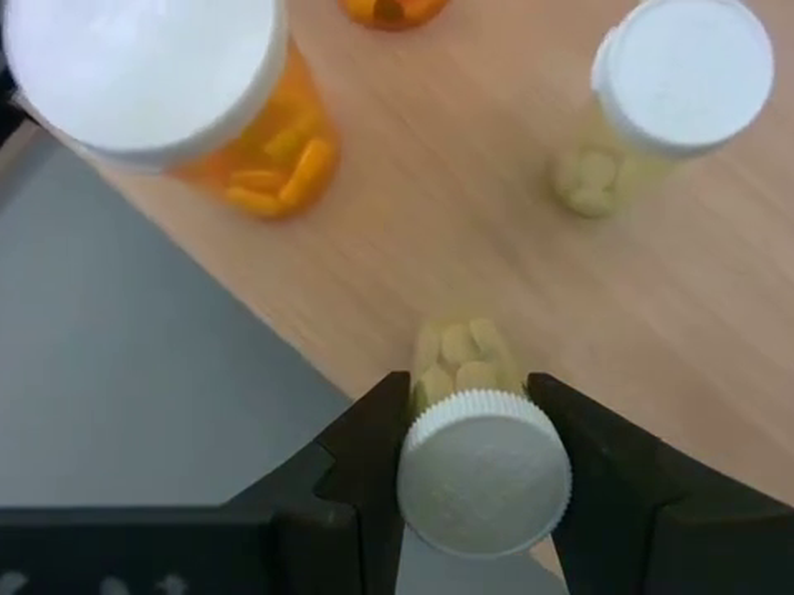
A person stands in front of the camera, facing it. Which of their hands, right or left, is farther from the yellow medicine bottle located at (169, 80)? -> Left.
Suppose the white cap located at (485, 465) gets towed away from the yellow medicine bottle located at (169, 80). Which side of the white cap located at (485, 465) is at the front, left or right? -> Right.
